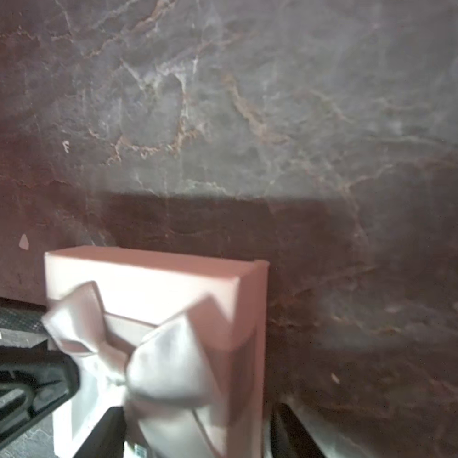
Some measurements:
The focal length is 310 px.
Next target the lid at (154, 275): what gripper-frame move gets the fingertips there, in cm? Don't use digits. Answer: left one centimetre, up four centimetres, forward one centimetre
Report the grey ribbon bow at (163, 362)'s offset above or below the gripper's aim line in the gripper's frame. In cm, please. Don't use digits. Answer: up three centimetres
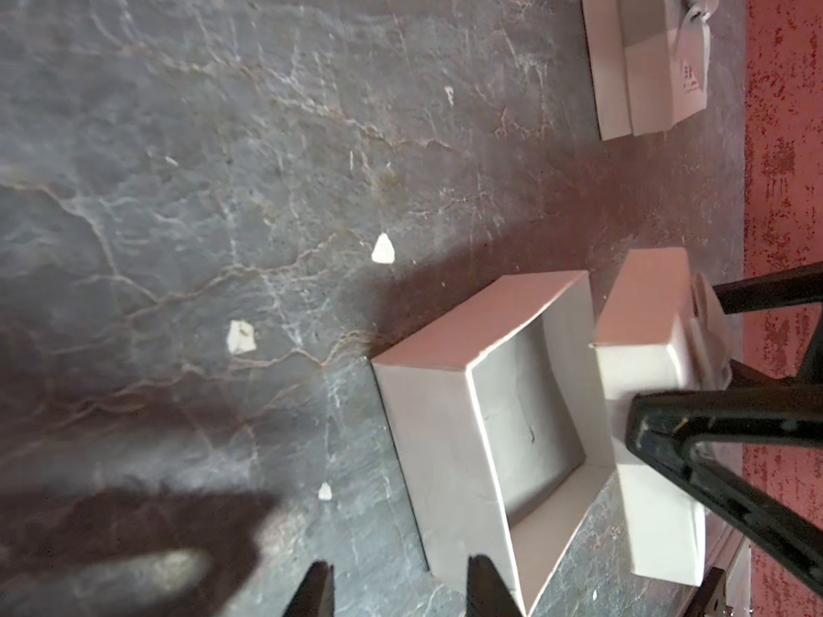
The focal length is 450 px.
Next target the open box at (424, 448): what gripper-frame move gets the fingertips there, in cm? Don't use digits. Answer: right one centimetre, up zero centimetres, forward three centimetres
